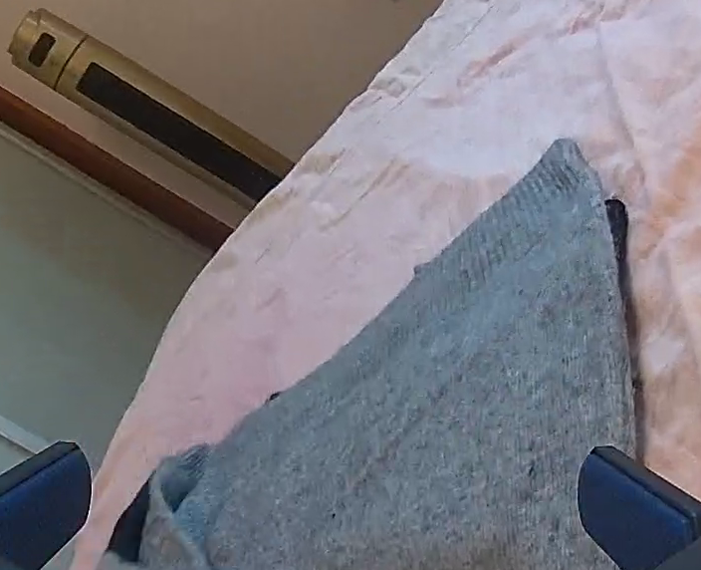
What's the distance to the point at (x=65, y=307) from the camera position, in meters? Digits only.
1.387
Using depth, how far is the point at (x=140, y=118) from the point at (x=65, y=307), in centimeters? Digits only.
39.9
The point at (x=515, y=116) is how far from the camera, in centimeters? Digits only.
40.5
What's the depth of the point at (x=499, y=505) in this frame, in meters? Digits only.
0.226
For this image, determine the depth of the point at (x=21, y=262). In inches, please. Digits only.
54.5
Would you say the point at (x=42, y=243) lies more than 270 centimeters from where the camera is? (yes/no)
no
